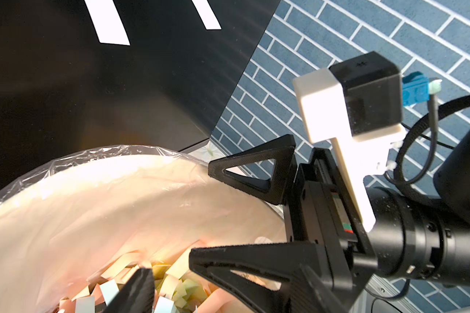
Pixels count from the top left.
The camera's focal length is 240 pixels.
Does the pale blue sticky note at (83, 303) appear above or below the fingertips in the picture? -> below
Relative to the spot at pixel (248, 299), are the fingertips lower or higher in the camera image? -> higher
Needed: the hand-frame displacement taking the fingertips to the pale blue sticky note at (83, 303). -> left 15.0 cm, then down 18.4 cm, then forward 9.3 cm
